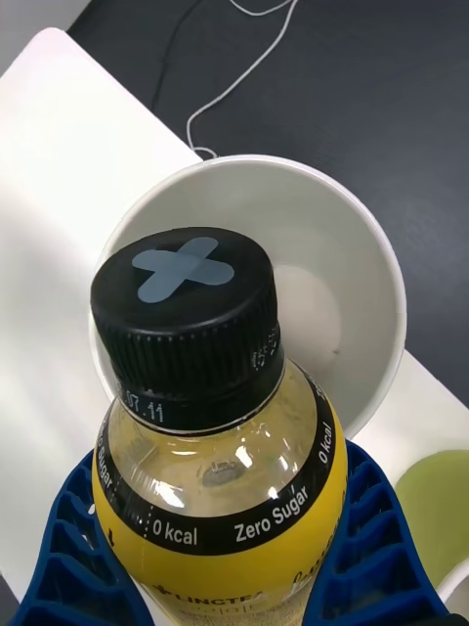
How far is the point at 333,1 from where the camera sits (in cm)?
126.4

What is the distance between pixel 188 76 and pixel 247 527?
5.213 feet

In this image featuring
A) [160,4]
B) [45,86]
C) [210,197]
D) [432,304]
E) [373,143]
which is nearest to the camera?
[210,197]

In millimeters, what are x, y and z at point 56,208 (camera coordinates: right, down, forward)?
(-256, -158, 561)

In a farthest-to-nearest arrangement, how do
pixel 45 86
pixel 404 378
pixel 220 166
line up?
pixel 45 86, pixel 404 378, pixel 220 166

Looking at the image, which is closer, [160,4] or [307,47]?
[307,47]

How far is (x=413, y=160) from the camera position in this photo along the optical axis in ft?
3.803

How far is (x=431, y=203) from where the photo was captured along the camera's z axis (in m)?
1.136

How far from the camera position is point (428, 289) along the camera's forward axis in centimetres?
111.9

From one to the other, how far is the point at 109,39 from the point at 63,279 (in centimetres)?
140.2

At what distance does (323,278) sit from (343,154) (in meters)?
0.934

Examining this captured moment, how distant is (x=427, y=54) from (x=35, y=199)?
49.66 inches

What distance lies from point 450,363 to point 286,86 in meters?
1.024

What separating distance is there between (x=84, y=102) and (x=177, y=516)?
63.5 centimetres

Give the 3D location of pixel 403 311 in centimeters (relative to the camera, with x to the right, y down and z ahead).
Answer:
(10.1, -0.3, 22.3)

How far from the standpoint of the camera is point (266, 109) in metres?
1.287

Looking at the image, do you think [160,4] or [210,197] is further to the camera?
[160,4]

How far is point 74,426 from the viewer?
0.526 meters

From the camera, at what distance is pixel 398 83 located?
3.907 feet

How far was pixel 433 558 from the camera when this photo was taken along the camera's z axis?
15.93 inches

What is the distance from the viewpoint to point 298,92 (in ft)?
4.149

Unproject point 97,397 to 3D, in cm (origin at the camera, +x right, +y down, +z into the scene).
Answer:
(-18.1, 11.1, 52.2)

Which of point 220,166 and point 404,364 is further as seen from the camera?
point 404,364
